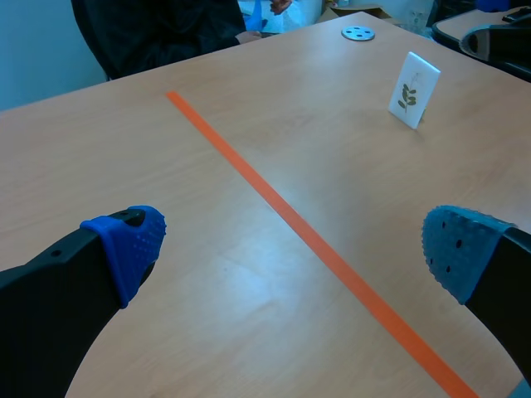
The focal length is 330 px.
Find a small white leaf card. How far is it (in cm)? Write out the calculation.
Pixel: (414, 90)
Edge pixels: (400, 119), (425, 60)
Size in the image = √((425 − 400)² + (119 − 60)²) = 64 px
Real size ≈ 8.9 cm
Depth = focal length × real size ÷ size in the image = 330 × 8.9 ÷ 64 = 45.9 cm
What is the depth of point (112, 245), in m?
0.084
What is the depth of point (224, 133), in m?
0.466
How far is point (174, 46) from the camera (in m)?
0.780
